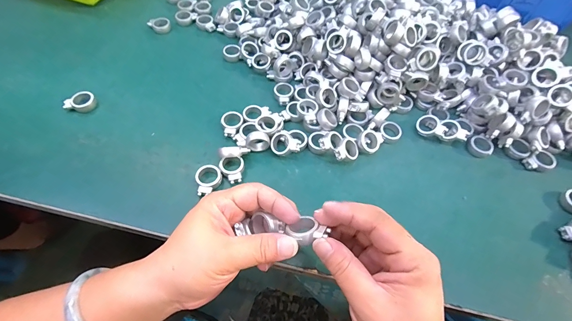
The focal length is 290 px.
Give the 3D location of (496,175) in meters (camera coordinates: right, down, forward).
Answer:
(0.237, 0.017, 0.328)

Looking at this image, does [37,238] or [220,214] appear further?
[37,238]

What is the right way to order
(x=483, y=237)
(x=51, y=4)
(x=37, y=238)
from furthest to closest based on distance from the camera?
(x=37, y=238) → (x=51, y=4) → (x=483, y=237)

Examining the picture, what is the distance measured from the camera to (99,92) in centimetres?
36.1

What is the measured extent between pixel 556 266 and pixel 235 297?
1.807ft

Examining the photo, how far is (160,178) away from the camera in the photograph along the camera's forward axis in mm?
308

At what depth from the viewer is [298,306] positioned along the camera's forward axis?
0.82m

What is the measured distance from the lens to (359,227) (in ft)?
0.64

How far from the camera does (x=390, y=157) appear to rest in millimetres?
333

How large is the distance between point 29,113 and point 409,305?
433 mm

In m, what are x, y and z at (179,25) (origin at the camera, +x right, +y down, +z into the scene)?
(-0.162, -0.206, 0.443)

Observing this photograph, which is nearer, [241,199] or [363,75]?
[241,199]

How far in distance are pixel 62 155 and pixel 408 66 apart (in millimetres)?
401

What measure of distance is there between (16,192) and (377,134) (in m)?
0.38

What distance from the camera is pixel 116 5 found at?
0.47m

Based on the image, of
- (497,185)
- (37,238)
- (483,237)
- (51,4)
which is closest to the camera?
(483,237)

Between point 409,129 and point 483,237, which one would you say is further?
point 409,129

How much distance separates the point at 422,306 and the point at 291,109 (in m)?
0.25

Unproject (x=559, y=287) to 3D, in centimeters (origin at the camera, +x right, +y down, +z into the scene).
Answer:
(25.0, 11.6, 26.6)

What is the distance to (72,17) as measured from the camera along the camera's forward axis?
17.95 inches

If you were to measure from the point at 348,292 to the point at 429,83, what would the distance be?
288 mm

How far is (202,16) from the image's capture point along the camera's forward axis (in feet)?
1.46

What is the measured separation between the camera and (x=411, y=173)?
12.72 inches
